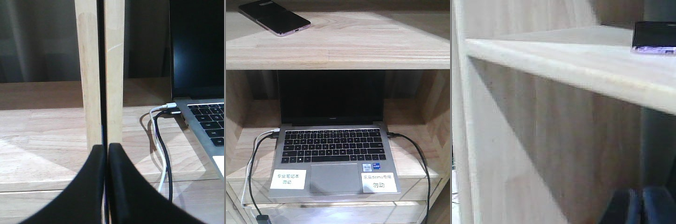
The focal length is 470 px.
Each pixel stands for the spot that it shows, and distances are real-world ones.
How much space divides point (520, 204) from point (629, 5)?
1.058 ft

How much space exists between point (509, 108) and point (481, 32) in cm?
10.0

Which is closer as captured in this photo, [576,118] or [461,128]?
[461,128]

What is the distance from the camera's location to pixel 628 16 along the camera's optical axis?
0.70 metres

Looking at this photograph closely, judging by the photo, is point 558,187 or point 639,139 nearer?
point 558,187

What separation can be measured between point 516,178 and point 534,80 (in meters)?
0.13

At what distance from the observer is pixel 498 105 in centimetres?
57.8

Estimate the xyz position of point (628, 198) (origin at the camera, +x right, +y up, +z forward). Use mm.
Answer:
(15, -20, 107)

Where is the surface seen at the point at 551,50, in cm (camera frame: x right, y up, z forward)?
(-1.1, 6.1, 47.4)

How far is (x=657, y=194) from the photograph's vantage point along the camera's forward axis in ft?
0.36

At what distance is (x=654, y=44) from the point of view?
46.7 centimetres

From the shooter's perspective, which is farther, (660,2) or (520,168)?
(660,2)

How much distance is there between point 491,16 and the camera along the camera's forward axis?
541mm

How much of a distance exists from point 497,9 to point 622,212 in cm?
47.3

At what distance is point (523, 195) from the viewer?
2.076 ft

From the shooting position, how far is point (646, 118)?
0.77 m

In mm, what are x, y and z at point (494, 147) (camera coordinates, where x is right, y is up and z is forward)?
(-81, -42, 587)

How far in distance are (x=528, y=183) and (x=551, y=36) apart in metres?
0.20

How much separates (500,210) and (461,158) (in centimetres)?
8.5

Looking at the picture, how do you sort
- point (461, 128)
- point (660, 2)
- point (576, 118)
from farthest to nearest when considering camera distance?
point (660, 2) > point (576, 118) > point (461, 128)

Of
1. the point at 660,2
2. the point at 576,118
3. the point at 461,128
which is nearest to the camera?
the point at 461,128

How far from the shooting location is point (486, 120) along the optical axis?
0.57 meters

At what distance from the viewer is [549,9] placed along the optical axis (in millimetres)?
592
